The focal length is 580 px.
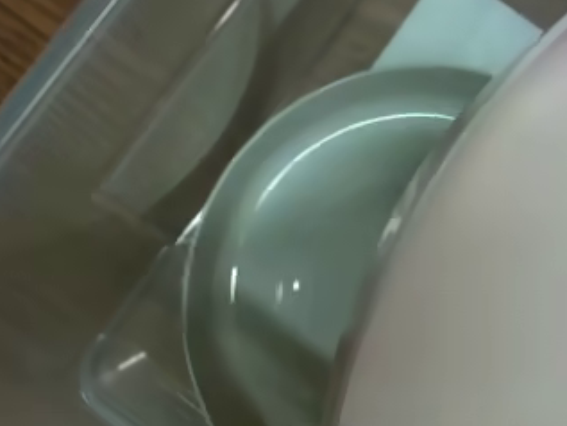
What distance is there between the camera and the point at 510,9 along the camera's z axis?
0.25 metres

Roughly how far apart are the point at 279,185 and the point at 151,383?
0.10 metres

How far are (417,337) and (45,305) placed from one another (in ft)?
0.64

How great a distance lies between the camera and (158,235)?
253 millimetres

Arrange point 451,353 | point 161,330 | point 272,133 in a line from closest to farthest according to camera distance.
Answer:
point 451,353, point 272,133, point 161,330

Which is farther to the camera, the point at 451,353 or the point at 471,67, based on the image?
the point at 471,67

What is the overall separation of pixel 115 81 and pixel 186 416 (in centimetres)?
14.7

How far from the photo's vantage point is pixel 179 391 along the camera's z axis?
246mm

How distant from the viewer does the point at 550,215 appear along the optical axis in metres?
0.11

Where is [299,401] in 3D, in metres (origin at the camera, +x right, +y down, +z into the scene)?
(0.007, 0.077, 0.231)

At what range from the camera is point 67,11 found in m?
0.26

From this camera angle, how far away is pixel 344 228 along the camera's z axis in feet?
0.78

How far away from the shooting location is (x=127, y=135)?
10.12 inches

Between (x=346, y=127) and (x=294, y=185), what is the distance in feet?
0.10

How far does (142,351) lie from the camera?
248 mm

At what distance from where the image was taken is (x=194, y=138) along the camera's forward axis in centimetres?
25.6

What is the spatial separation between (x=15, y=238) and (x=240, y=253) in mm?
99

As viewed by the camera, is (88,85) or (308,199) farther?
(88,85)

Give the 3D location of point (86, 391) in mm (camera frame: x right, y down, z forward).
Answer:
(-84, 76, 247)

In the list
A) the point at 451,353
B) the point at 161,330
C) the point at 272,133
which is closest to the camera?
the point at 451,353

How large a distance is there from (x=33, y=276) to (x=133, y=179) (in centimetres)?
5.9

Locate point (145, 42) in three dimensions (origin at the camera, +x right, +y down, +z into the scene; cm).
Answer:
(-5.9, -7.4, 26.1)

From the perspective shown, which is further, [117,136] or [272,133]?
[117,136]
